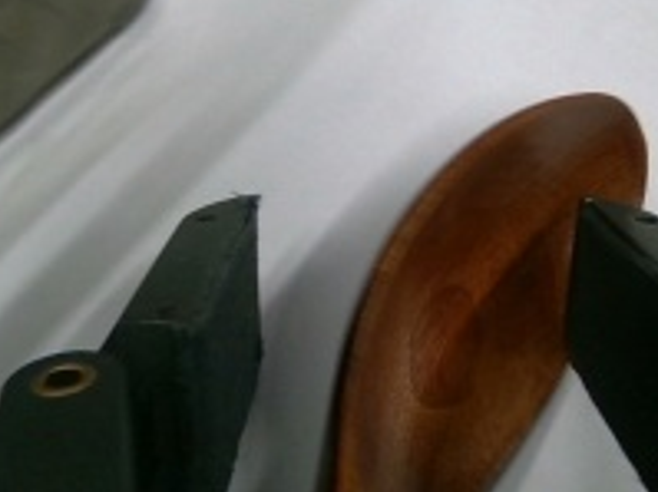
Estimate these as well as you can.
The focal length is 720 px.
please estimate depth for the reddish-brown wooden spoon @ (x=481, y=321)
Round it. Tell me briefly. Somewhere near 4 inches.
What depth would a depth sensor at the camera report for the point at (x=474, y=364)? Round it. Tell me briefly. I'd say 4 inches.
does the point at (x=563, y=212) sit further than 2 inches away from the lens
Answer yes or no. yes
